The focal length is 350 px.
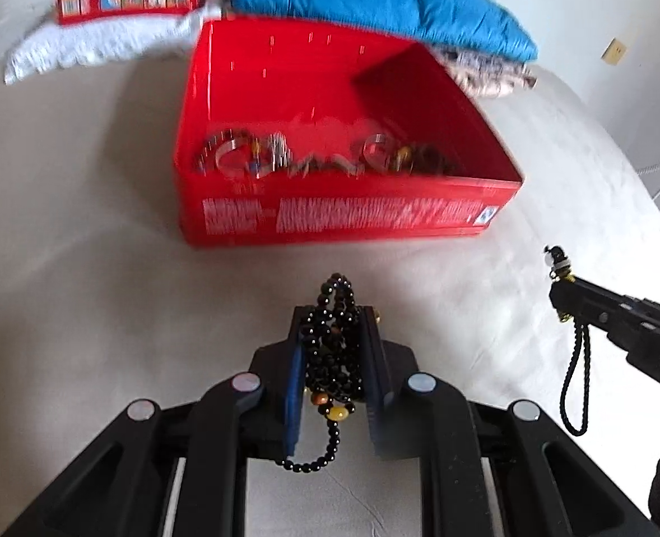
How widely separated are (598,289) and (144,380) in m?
0.263

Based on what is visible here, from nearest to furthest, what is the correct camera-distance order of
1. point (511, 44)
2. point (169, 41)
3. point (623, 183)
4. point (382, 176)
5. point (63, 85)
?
point (382, 176) < point (63, 85) < point (169, 41) < point (511, 44) < point (623, 183)

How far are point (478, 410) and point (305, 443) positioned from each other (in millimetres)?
124

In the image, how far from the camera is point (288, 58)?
0.326 meters

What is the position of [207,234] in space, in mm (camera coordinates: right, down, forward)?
(-77, -20, 207)

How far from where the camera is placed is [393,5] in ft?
1.147

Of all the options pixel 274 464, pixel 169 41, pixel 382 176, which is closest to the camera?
pixel 274 464

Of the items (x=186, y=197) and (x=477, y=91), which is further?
(x=477, y=91)

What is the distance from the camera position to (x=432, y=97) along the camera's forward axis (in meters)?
0.330

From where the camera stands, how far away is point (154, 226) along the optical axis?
216mm

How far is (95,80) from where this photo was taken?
0.275 metres

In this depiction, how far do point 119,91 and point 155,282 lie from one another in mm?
231

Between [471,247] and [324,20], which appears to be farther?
[324,20]

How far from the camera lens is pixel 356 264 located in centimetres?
24.1

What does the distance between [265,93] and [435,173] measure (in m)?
0.189

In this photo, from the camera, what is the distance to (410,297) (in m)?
0.238

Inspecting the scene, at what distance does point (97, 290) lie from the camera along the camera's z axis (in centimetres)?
18.4

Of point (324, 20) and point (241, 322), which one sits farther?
point (324, 20)

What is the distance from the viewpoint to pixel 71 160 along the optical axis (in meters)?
0.222

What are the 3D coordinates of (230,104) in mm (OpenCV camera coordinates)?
(-97, -156, 297)

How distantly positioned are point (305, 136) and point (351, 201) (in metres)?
0.125

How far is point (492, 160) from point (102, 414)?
0.342m

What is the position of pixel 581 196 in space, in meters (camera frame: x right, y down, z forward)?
(0.352, -0.091, 0.379)
